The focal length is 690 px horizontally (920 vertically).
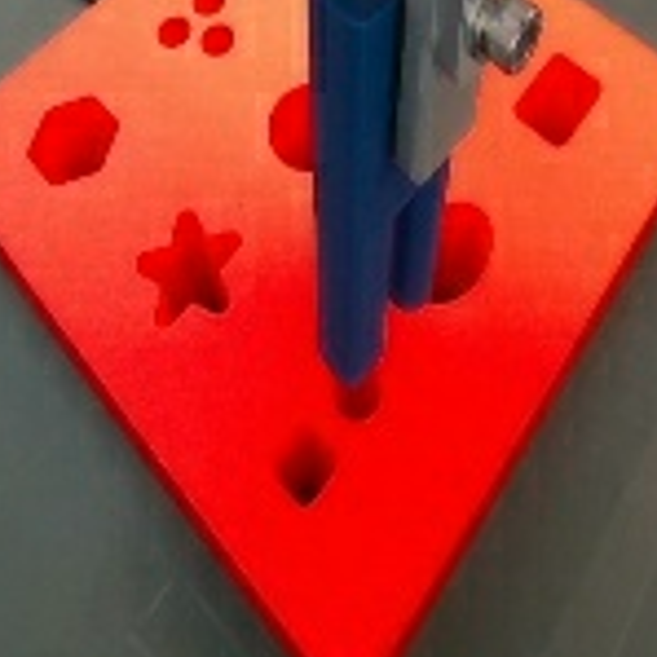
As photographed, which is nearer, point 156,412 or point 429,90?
point 429,90

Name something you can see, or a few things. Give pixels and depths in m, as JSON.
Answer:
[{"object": "star", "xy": [196, 257], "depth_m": 0.267}, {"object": "hexagon", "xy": [81, 125], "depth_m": 0.290}]

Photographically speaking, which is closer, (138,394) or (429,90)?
(429,90)

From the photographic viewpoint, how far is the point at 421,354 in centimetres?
23.5

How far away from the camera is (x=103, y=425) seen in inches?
11.09

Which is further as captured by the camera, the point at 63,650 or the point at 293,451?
the point at 63,650

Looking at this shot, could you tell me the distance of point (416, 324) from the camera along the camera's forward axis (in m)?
0.239

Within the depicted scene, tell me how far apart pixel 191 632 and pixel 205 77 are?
162 mm

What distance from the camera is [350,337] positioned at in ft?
0.564

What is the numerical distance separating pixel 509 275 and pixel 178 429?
0.120 m

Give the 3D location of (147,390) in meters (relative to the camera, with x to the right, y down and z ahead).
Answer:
(-0.060, 0.015, 0.233)

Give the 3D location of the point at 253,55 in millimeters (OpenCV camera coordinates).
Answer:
(-32, -87, 288)

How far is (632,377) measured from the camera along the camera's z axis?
0.926 ft

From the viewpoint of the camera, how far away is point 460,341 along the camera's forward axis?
23.6cm

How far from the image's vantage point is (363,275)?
0.155 meters

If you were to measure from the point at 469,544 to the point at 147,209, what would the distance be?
0.150 metres

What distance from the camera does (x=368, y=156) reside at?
0.432 ft
